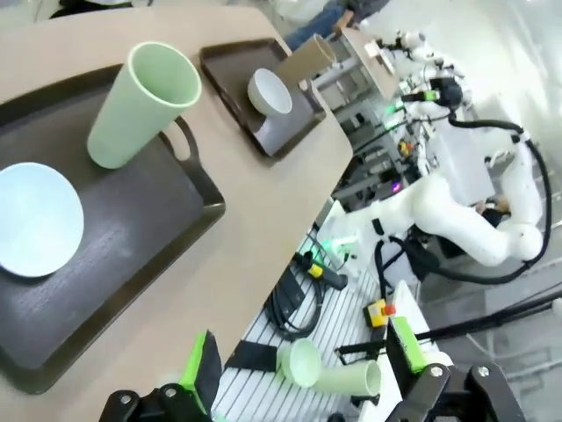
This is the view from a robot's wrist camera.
Query: What's the distance from my viewpoint to the point at column 44, row 352?
Result: 24.8 cm
Query: How far is the point at column 158, row 372 from where the picture was taken?
Result: 36.6 cm
Query: Estimate the camera's range to the point at column 60, row 294.
Result: 28.5 cm
